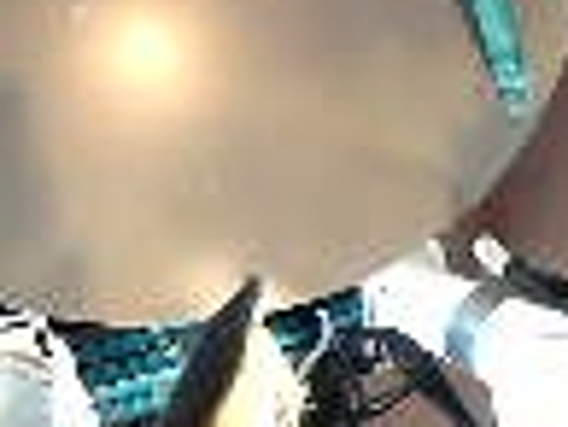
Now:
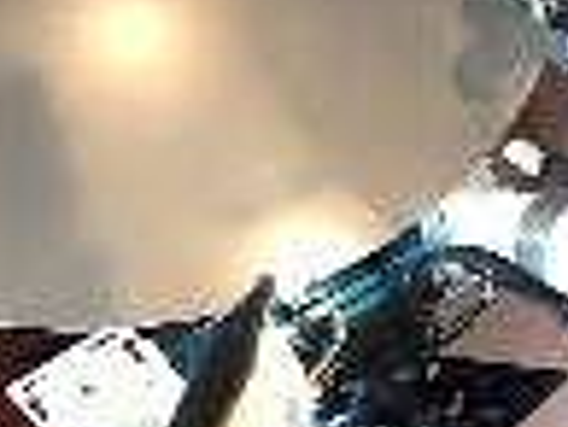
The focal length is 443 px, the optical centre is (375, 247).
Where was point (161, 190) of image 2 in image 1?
[107, 189]
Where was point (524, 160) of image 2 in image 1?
[486, 258]
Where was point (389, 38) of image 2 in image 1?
[365, 102]
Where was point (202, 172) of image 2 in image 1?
[151, 183]
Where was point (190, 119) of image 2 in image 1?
[153, 130]
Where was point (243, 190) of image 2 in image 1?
[187, 211]
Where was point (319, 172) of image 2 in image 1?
[266, 213]
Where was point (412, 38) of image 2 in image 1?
[388, 108]
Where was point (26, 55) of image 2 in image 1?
[21, 26]
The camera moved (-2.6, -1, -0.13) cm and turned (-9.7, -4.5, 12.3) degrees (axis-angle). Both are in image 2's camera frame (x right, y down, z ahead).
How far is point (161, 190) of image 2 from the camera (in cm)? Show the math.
In image 1: (107, 189)
Lens distortion: too large to triangulate
Depth by eye ≈ 28.4 cm
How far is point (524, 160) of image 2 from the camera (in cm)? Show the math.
In image 1: (486, 258)
Lens distortion: small
Without the rotation = (486, 258) rotated by (9.7, 4.5, -12.3) degrees = (517, 154)
Shift in x = 517 - 524 = -7 px, too small to triangulate
Depth by eye ≈ 159.4 cm
